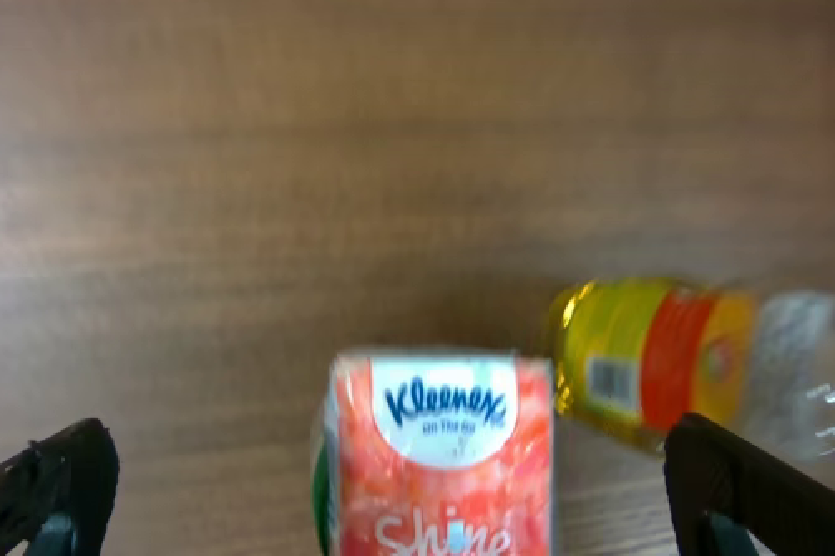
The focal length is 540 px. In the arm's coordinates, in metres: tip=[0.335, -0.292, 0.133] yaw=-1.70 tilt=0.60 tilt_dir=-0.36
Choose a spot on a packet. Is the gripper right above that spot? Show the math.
Packet: pixel (440, 424)
Going straight down, the gripper lands at: (366, 419)
Offset right in the picture ≈ 0.017 m
Offset up in the picture ≈ -0.001 m
Picture right, in the arm's axes = (cos(yaw), sin(yaw)) = (cos(-1.70), sin(-1.70)) = (-0.129, -0.992)
Picture up, in the arm's axes = (-sin(yaw), cos(yaw)) = (0.992, -0.129)
Move = offset right × picture right + offset up × picture up = 0.017 × (-0.129, -0.992) + (-0.001) × (0.992, -0.129) = (-0.003, -0.017) m
Target = tip + move = (0.335, -0.292) + (-0.003, -0.017) = (0.332, -0.309) m
Distance to move = √((-0.003)² + (-0.017)²) = 0.017 m
Lined up (within 0.02 m)? 0.017 < 0.02, so yes
